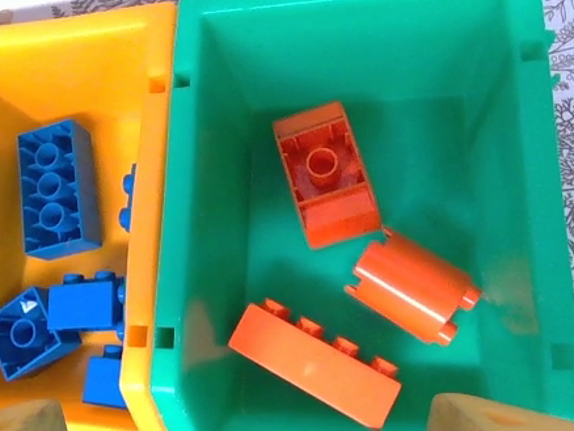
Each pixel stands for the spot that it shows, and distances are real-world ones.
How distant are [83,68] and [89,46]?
18 mm

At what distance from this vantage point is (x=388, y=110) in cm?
24.2

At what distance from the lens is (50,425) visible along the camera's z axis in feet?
0.274

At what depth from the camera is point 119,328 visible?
20.9cm

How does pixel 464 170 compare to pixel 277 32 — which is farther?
pixel 464 170

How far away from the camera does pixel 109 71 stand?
21.6 cm

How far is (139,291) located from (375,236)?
110mm

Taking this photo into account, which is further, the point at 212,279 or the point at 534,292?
the point at 212,279

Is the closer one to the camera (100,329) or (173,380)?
(173,380)

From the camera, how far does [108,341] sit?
0.238 metres

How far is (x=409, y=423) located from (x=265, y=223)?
0.341 ft

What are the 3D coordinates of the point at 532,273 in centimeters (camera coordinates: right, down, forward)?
(6.7, 1.6, 14.6)

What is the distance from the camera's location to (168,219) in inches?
6.56

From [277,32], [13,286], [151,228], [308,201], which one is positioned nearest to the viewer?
[151,228]

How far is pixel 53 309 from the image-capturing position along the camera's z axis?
214 millimetres

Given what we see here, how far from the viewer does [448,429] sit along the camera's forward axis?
0.289 feet

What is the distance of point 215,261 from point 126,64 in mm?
93

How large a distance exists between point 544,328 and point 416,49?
0.368ft

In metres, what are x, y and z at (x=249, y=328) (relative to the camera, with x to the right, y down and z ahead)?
(-0.015, 0.044, 0.197)

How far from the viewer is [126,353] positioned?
159mm

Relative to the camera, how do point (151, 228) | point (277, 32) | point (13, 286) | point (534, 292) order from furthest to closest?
point (13, 286)
point (277, 32)
point (151, 228)
point (534, 292)

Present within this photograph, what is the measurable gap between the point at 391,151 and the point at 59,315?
16.4cm

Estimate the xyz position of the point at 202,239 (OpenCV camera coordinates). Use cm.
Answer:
(-2.9, 0.8, 17.5)
